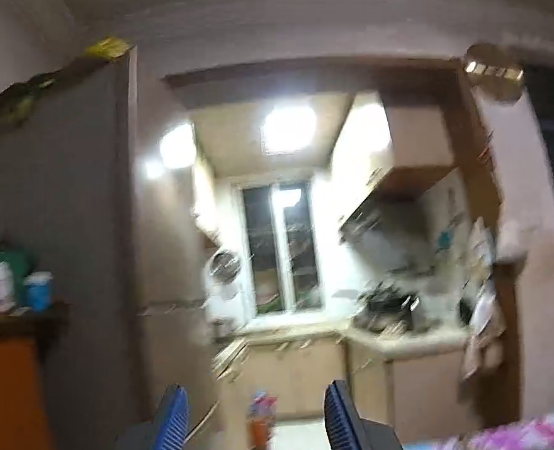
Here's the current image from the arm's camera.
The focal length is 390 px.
Input: Compute the depth of the spot at (388, 355) in camera coordinates. Use m.
Output: 1.70 metres
Input: Give the depth of the spot at (484, 85) relative to the camera. Use m.
Output: 1.66 metres
Input: How far into the scene is the spot at (353, 196), counting from the camera, in m?
Output: 2.82 metres
Input: Measured from the camera, is the spot at (348, 315) farther than the spot at (220, 57)? Yes or no?
Output: Yes
